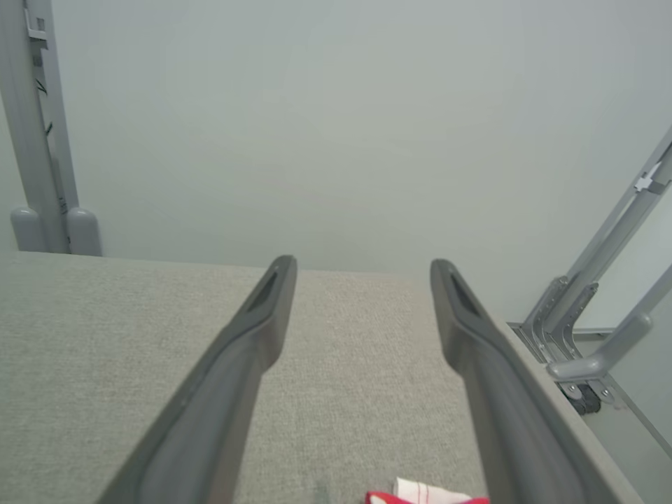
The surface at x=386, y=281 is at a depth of 38.3 cm.
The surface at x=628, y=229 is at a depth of 66.8 cm.
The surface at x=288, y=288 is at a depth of 9.6 cm.
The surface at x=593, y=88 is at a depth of 53.1 cm.
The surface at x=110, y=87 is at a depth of 47.2 cm.
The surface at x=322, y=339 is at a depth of 27.7 cm.
